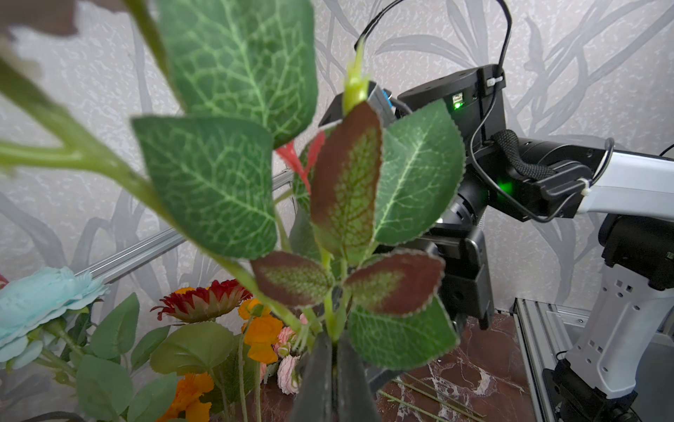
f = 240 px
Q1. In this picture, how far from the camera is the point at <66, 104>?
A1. 37.5 centimeters.

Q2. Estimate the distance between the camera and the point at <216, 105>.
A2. 5.4 centimeters.

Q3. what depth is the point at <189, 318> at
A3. 26.4 centimeters.

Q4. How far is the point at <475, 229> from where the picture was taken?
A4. 13.8 centimeters.

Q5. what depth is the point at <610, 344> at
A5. 34.2 centimeters.

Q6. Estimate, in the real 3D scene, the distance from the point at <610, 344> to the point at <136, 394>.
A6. 59.7 centimeters.

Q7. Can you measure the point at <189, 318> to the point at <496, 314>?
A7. 77.5 centimeters.

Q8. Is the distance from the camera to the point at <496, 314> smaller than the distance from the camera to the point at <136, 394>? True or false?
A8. False.

